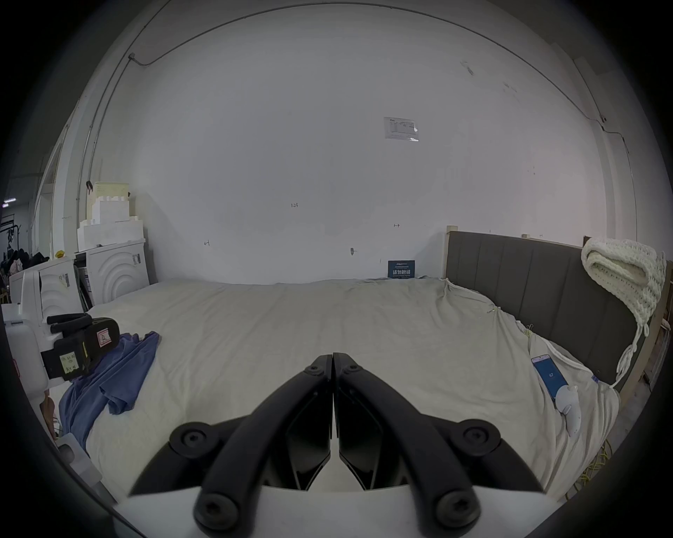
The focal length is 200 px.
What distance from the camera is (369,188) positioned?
3.638ft

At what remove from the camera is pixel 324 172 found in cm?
108.9

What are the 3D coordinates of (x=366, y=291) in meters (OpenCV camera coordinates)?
(0.142, 0.106, 0.961)

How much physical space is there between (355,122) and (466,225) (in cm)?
98.3

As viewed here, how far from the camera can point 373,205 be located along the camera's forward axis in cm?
113.0

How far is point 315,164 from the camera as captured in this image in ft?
3.538

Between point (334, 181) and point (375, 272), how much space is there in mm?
603

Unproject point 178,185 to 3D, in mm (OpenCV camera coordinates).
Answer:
(-1176, -620, 1083)

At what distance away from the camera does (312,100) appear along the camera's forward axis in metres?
0.976

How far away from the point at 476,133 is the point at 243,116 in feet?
5.401

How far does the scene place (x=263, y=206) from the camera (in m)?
1.130

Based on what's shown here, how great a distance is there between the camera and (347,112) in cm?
99.9

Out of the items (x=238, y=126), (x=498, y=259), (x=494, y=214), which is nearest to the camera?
(x=498, y=259)

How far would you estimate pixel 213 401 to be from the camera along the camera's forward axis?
0.981 feet

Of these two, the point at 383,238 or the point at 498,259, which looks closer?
the point at 498,259

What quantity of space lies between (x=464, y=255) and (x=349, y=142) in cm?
91.9

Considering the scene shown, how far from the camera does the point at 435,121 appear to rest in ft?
3.249

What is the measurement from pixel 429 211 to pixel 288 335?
1.076 meters

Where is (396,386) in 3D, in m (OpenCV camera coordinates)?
(0.126, 0.249, 0.363)

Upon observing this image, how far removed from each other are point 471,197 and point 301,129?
1196 mm

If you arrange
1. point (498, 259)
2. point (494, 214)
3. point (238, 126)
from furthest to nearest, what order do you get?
point (494, 214) > point (238, 126) > point (498, 259)

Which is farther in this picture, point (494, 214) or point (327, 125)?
point (494, 214)
